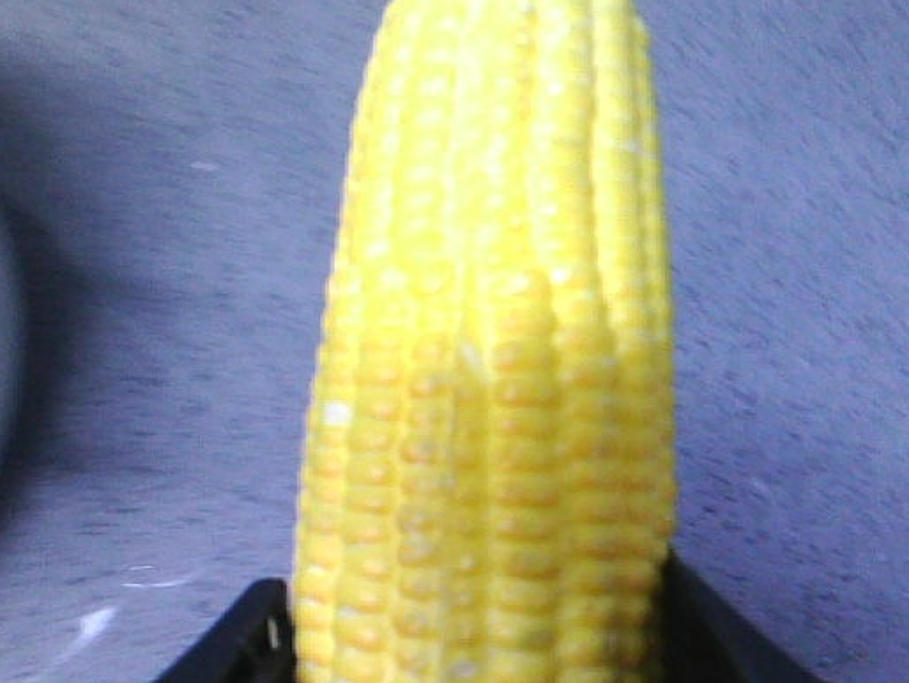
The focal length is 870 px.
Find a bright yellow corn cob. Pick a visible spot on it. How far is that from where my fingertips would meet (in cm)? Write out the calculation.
Where the fingertips would meet: pixel (476, 639), depth ≈ 11.7 cm
Bright yellow corn cob: pixel (488, 491), depth ≈ 9.0 cm
Ahead = object depth − fingertip depth = 9.0 − 11.7 = -2.7 cm
Right of the fingertips ≈ 0.1 cm
Down from the fingertips ≈ -2.3 cm
Distance = √(ahead² + right² + down²) = √((-2.7)² + 0.1² + (-2.3)²) = 3.5 cm
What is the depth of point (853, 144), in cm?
34.5
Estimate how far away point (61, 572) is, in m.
0.297
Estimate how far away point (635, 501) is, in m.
0.096
